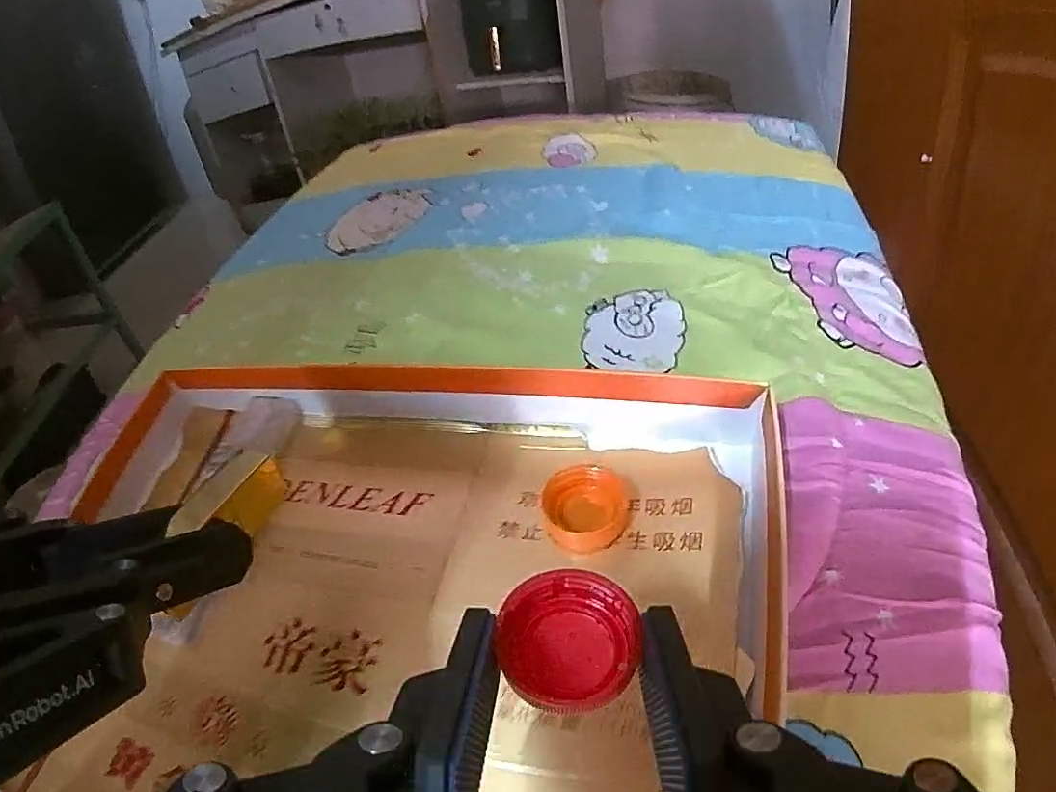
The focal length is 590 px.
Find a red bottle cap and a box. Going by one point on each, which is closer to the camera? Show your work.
Red bottle cap: at (566, 653), depth ≈ 12.1 cm
Box: at (473, 380), depth ≈ 23.1 cm
Comparison: 12.1 < 23.1
Answer: red bottle cap
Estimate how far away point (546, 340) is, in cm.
28.5
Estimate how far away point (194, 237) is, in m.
1.803
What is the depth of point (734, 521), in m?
0.205
